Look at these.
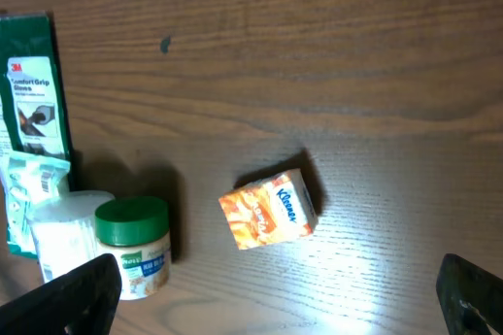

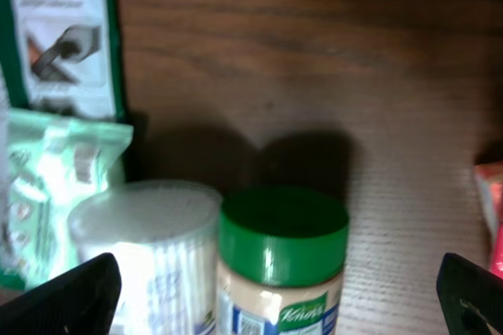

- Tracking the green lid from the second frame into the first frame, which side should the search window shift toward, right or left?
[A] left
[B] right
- [A] left
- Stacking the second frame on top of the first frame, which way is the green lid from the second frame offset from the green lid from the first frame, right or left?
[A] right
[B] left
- [A] right
